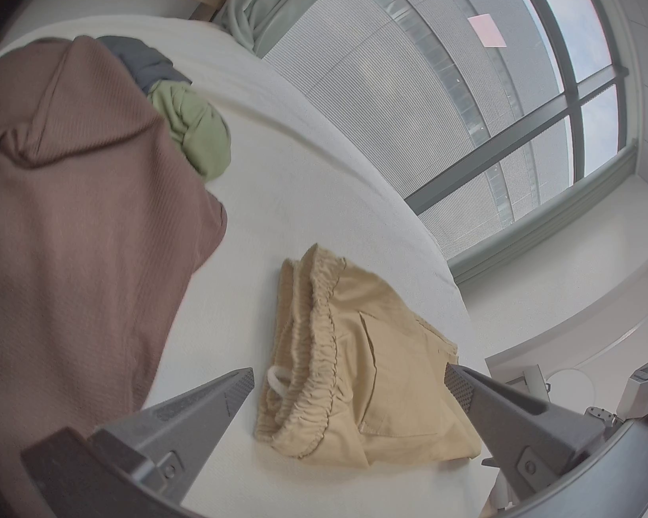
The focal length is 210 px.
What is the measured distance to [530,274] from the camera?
1.34 metres

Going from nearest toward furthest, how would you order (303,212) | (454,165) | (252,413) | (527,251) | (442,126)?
(252,413) → (303,212) → (442,126) → (454,165) → (527,251)

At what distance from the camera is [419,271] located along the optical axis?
56.6 cm

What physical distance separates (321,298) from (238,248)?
0.09 metres

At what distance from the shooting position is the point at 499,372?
1.53 m

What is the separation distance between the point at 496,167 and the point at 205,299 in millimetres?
1726

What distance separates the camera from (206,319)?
13.0cm

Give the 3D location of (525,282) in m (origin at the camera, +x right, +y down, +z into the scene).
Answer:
(1.848, 0.203, 1.350)

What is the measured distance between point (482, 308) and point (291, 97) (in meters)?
2.16

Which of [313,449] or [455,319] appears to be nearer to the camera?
[313,449]

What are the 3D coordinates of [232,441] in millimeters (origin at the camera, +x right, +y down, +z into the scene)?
(-59, 110, 93)

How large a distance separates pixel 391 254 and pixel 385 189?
0.55 metres

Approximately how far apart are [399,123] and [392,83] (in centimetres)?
23.7

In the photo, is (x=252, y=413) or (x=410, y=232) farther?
(x=410, y=232)

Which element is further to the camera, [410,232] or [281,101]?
[410,232]

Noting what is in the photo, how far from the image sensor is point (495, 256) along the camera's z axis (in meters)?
1.51

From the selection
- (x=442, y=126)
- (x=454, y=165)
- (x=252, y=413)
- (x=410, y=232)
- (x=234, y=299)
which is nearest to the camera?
(x=252, y=413)

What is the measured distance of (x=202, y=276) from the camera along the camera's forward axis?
0.14 metres

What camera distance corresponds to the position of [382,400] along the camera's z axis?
139mm

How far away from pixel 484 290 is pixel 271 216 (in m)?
2.16

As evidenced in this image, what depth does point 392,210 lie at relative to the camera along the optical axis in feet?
2.46

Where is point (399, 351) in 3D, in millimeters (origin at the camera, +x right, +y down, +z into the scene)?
(80, 100, 200)

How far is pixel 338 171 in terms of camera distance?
0.50 m
